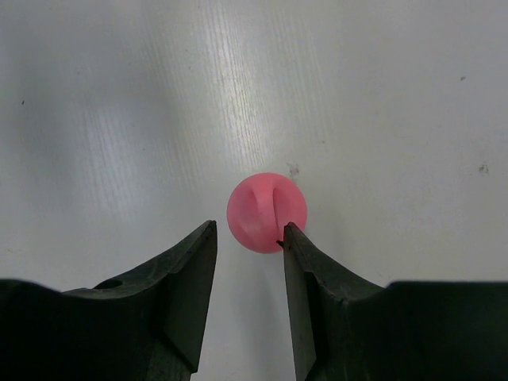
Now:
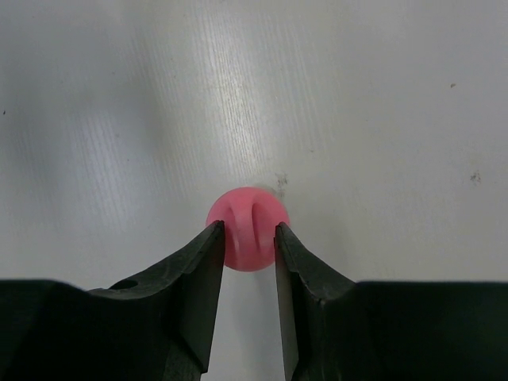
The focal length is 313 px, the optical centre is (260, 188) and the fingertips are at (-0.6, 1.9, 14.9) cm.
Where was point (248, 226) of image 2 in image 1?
[270, 209]
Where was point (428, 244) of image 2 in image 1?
[435, 235]
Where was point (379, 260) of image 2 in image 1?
[387, 250]
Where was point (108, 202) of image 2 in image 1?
[124, 190]
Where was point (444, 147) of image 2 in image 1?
[452, 139]
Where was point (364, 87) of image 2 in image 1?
[374, 80]
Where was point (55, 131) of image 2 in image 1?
[71, 120]
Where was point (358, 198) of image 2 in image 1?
[368, 188]
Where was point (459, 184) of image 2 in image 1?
[467, 176]
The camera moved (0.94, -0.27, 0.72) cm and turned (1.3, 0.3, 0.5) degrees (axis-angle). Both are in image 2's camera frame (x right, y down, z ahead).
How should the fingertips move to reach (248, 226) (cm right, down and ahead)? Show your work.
In image 1: (270, 209)
Lens distortion: small
Corrected for the turn = (270, 209) rotated by (-1.3, -0.3, -0.5) degrees = (269, 216)
Parallax in x = 269 - 248 = 21 px
Pixels from centre = 269 - 260 = 9 px
Depth = (focal length × move right - pixels from centre × move ahead) / parallax = (313 × 0.94 - 9 × 0.72) / 21 = (294.22 - 6.48) / 21 = 287.74 / 21 = 13.7 cm
Right of the camera = (x - centre x) × depth / focal length = (248 - 260) × 13.7 / 313 = -0.5 cm
Down from the camera = (y - centre y) × depth / focal length = (226 - 188) × 13.7 / 313 = 1.7 cm
Offset = (right, down, depth) - fingertips = (-0.5, 1.7, 13.7) - (-0.6, 1.9, 14.9) = (0.1, -0.2, -1.2) cm
If I closed now, would that point be between the fingertips? maybe
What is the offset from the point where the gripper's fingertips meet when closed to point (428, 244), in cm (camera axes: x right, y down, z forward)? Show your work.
In image 1: (435, 235)
Lens distortion: small
Corrected for the turn = (435, 235) rotated by (-1.3, -0.3, -0.5) degrees = (434, 241)
Parallax in x = 434 - 428 = 6 px, too small to triangulate
Depth ≈ 26.8 cm
Right of the camera ≈ 14.5 cm
Down from the camera ≈ 4.9 cm
Offset = (right, down, depth) - fingertips = (14.5, 4.9, 26.8) - (-0.6, 1.9, 14.9) = (15.1, 3.0, 11.9) cm
If I closed now, would that point be between the fingertips? no
